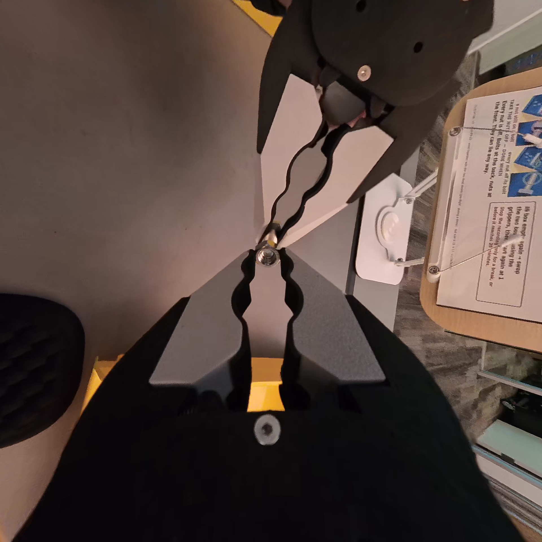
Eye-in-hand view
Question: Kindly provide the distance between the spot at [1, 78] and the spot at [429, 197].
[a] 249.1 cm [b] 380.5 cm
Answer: a

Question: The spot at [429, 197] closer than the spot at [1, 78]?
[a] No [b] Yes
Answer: a

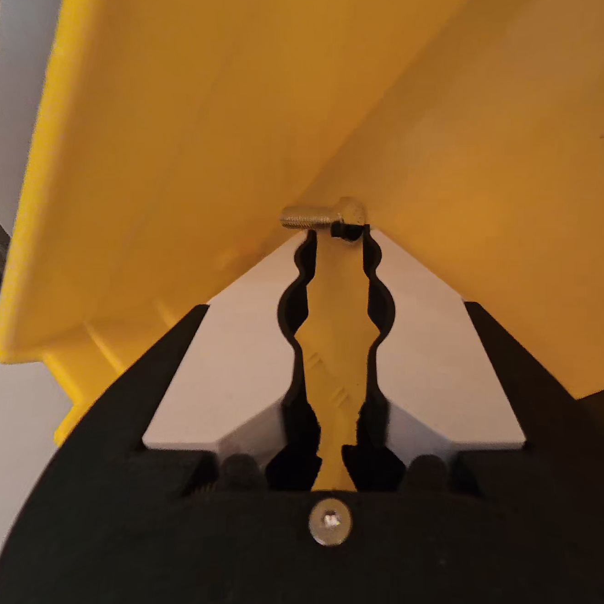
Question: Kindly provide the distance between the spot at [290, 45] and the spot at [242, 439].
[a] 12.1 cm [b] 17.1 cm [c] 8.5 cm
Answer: c

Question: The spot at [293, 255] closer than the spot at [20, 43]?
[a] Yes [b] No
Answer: a

